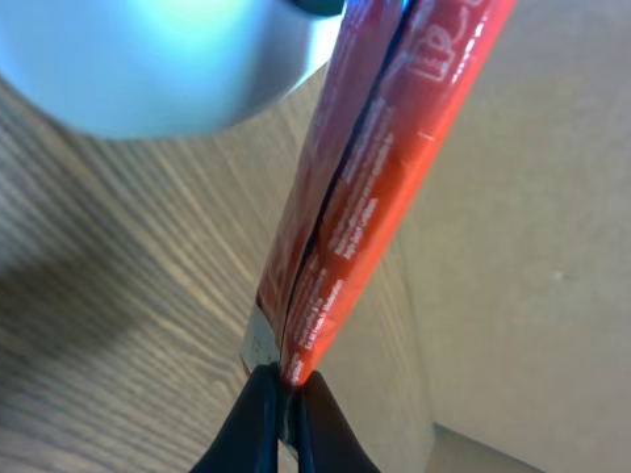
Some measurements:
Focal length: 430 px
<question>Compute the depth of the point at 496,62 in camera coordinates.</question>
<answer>~8.2 inches</answer>
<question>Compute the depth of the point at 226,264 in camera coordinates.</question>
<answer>~6.5 inches</answer>
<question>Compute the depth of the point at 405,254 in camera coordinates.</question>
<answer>~13.5 inches</answer>
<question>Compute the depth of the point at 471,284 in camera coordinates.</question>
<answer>~13.8 inches</answer>
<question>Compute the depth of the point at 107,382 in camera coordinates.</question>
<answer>~5.1 inches</answer>
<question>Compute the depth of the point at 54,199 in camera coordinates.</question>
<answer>~4.1 inches</answer>
